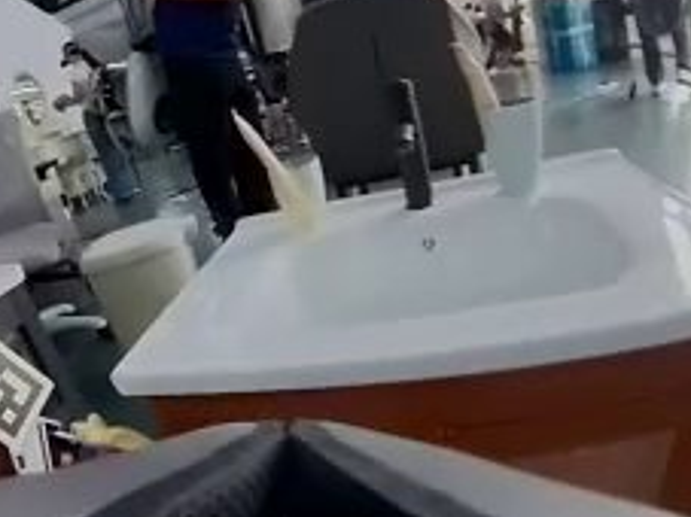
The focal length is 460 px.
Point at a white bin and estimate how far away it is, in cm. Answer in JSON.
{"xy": [138, 272], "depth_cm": 110.7}
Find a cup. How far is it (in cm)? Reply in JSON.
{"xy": [509, 126], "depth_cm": 54.6}
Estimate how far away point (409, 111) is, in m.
0.594
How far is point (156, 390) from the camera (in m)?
0.415
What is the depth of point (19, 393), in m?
0.306
